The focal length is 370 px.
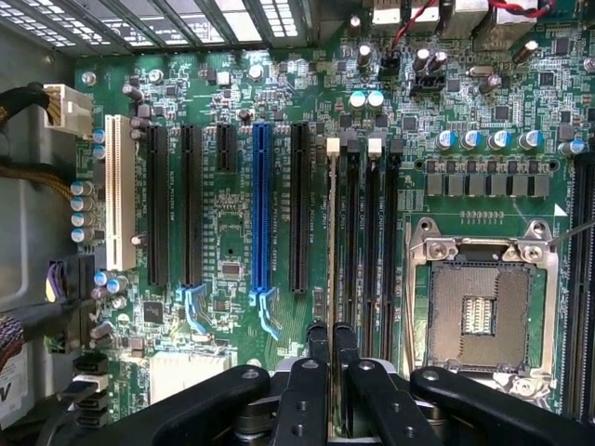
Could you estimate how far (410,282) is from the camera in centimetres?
19.5

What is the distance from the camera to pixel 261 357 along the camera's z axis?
8.24 inches

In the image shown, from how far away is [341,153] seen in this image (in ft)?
0.643

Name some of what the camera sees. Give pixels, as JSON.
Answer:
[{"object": "ram", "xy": [331, 242]}]

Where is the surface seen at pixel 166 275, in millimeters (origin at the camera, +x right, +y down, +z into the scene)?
(-75, 28, 210)

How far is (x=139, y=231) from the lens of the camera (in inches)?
8.35

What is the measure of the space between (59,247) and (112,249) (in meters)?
0.038

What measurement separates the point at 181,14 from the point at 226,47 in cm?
3.5

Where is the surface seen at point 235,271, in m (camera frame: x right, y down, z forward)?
(-0.035, 0.025, 0.208)

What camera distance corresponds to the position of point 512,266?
18.8 cm

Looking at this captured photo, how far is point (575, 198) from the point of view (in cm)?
18.2

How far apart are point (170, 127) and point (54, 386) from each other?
169 millimetres

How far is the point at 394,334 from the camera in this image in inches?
7.77

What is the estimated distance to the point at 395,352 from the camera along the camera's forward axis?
0.197 m

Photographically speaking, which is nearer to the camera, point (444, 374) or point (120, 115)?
point (444, 374)

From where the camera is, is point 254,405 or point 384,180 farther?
point 384,180

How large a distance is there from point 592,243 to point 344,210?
127 mm
